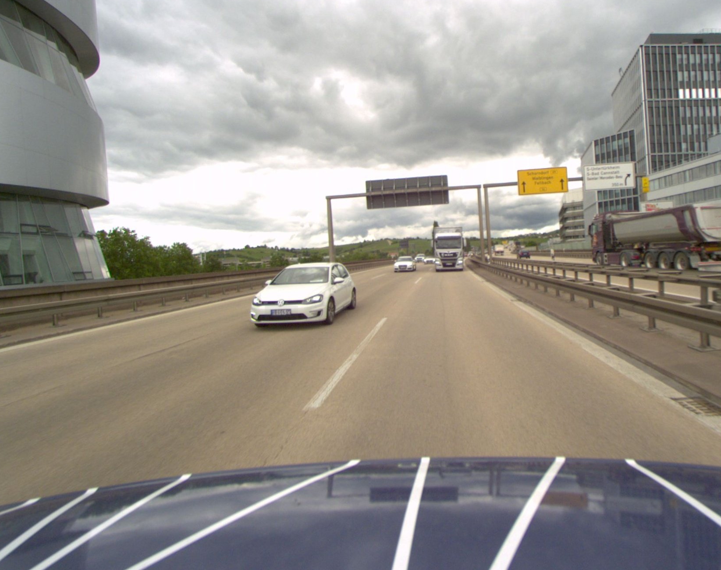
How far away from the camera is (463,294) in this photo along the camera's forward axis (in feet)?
49.2

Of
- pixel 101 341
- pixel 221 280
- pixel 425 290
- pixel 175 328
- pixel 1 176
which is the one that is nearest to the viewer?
pixel 101 341

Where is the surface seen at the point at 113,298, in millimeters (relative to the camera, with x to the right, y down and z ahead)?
(-7826, 368, 14806)

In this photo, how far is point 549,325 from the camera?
8133mm

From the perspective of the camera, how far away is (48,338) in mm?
10670

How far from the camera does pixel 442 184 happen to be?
37.0 m

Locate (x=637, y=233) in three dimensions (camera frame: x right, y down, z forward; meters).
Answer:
(14.40, -2.62, 18.30)

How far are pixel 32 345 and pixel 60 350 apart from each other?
48.0 inches

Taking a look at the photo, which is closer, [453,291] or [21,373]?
[21,373]

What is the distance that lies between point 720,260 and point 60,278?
135 feet

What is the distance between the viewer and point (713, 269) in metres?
12.9

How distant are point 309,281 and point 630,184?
3399 centimetres

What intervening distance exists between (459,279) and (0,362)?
18.8 meters

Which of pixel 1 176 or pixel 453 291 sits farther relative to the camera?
pixel 1 176

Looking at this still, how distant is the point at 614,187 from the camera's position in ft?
106

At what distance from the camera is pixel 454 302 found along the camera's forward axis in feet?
42.5

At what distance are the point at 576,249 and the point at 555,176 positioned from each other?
2613 cm

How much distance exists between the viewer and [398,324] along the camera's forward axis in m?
9.65

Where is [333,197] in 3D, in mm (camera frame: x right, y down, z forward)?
(-2100, -8442, 39002)

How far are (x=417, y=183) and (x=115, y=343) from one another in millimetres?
31799

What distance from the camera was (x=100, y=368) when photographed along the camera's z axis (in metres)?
7.70

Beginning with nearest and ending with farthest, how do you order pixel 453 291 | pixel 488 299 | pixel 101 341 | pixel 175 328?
1. pixel 101 341
2. pixel 175 328
3. pixel 488 299
4. pixel 453 291

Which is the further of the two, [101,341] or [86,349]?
[101,341]
